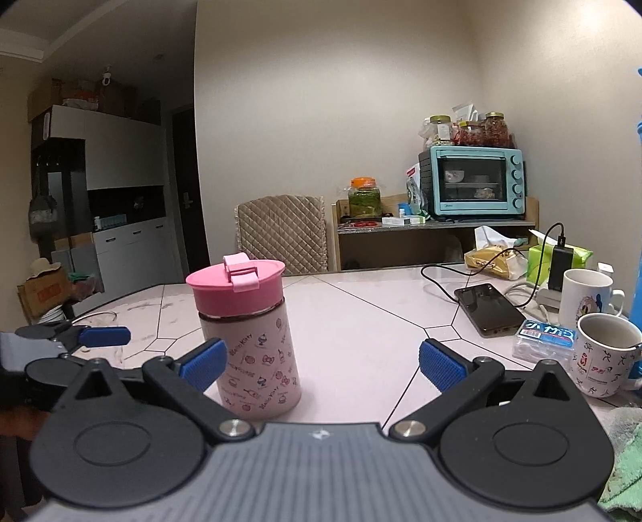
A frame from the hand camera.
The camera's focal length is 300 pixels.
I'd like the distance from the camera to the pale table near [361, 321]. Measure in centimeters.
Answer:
approx. 45.5 cm
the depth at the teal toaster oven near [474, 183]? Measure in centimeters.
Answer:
approx. 110.9 cm
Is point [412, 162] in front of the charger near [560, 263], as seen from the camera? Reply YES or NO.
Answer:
NO
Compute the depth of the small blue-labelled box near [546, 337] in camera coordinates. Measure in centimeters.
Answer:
approx. 26.8 cm
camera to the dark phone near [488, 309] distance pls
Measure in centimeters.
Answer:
approx. 39.9 cm
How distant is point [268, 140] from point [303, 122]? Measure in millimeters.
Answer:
approx. 201 mm
